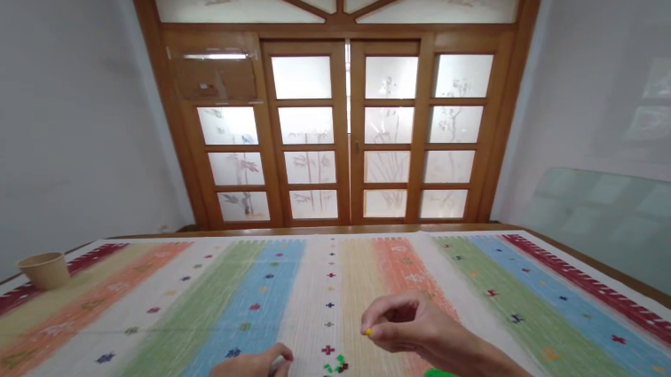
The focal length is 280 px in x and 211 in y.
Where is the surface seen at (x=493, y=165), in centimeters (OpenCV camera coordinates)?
(137.8, -26.0, 235.7)

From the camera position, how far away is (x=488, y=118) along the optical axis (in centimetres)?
218.8

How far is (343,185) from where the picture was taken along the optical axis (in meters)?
2.461

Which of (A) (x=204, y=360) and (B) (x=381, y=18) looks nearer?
(A) (x=204, y=360)

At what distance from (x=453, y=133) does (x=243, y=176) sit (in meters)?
1.806

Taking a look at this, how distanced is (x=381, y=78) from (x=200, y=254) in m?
2.010

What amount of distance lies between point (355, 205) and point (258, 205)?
0.891 m

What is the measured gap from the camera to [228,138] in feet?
7.623

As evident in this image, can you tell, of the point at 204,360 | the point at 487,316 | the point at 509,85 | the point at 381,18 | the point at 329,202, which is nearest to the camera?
the point at 204,360

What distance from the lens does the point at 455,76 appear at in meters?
2.039

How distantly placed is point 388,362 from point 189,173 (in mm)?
2489

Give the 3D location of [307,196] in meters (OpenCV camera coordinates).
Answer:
(-0.254, 0.094, 2.527)

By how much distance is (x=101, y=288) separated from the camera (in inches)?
25.84

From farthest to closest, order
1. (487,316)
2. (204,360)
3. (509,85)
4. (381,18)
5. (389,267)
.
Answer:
(509,85) > (381,18) > (389,267) > (487,316) > (204,360)

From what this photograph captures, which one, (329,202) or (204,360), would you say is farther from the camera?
(329,202)

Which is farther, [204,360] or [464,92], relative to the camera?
[464,92]

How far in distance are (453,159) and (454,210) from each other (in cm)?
66.9

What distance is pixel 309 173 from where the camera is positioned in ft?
7.861

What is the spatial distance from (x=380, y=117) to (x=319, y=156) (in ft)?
2.081

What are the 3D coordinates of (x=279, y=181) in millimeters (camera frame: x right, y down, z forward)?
(-479, -74, 2396)

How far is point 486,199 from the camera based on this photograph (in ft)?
8.122

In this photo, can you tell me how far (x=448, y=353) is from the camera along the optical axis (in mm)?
230

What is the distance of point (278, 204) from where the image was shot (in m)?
2.513
